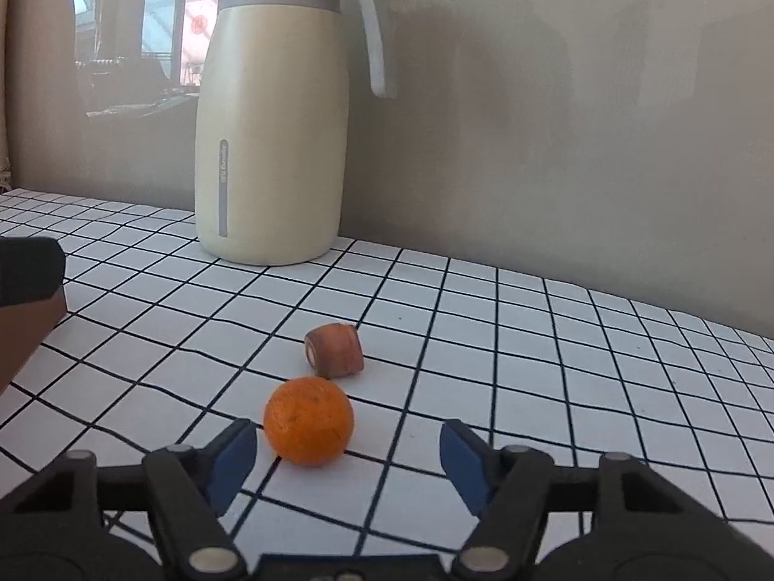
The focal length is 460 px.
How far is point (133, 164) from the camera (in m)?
0.54
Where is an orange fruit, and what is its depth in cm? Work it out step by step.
Position in the image: (308, 419)
Edges: (267, 404), (350, 436)
Size in pixels = √((350 - 267)² + (436 - 404)²) = 89 px
True size ≈ 3.8 cm
Depth = focal length × true size / size in pixels = 460 × 3.8 / 89 = 19.6 cm
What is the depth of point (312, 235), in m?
0.39
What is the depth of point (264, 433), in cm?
19.7
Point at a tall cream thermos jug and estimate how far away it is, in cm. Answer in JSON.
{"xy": [274, 80], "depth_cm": 31.2}
